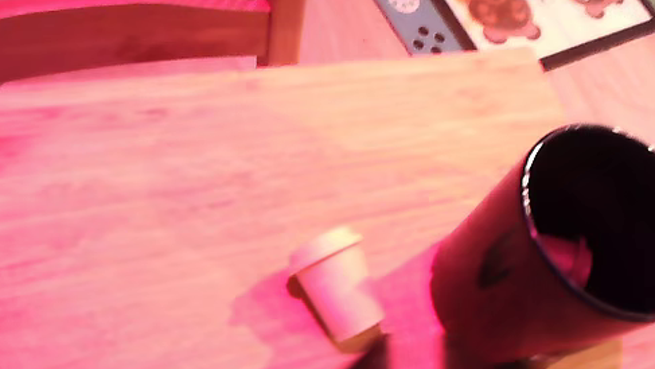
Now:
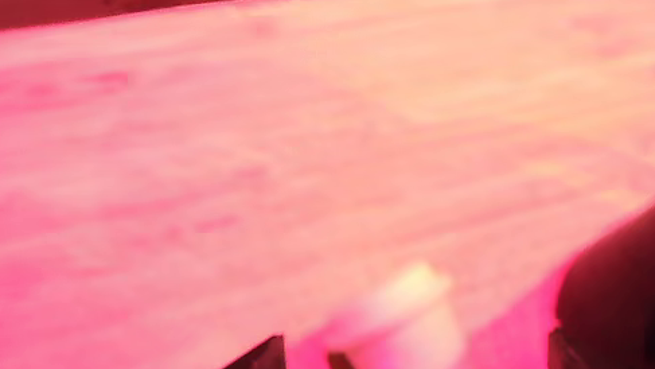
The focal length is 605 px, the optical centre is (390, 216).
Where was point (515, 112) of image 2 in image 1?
[414, 146]
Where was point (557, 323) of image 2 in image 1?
[431, 275]
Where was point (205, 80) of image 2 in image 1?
[214, 116]
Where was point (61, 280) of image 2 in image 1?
[124, 232]
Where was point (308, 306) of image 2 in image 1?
[276, 256]
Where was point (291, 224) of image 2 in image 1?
[266, 207]
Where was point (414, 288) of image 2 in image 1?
[339, 237]
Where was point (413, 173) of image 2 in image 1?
[346, 180]
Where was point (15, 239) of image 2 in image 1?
[96, 206]
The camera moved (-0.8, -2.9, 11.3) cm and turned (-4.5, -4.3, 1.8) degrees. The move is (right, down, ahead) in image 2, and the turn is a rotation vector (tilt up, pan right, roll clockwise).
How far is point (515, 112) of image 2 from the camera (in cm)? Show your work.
Match in image 1: (414, 146)
Lens distortion: small
Corrected for the turn = (414, 146) rotated by (4.5, 4.3, -1.8) degrees = (457, 95)
Parallax in x = 457 - 515 = -58 px
Pixels from centre = 457 - 390 = 67 px
Depth = (focal length * move right - pixels from centre * move ahead) / parallax = (605 * (-0.8) - 67 * 11.3) / (-58) = (-484 - 757.1) / (-58) = -1241.1 / (-58) = 21.4 cm
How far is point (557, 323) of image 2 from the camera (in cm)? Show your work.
Match in image 1: (431, 275)
Lens distortion: small
Corrected for the turn = (431, 275) rotated by (4.5, 4.3, -1.8) degrees = (478, 226)
Parallax in y = 226 - 323 = -97 px
Pixels from centre = 226 - 216 = 10 px
Depth = (focal length * move down - pixels from centre * move ahead) / parallax = (605 * (-2.9) - 10 * 11.3) / (-97) = (-1754.5 - 113) / (-97) = -1867.5 / (-97) = 19.3 cm
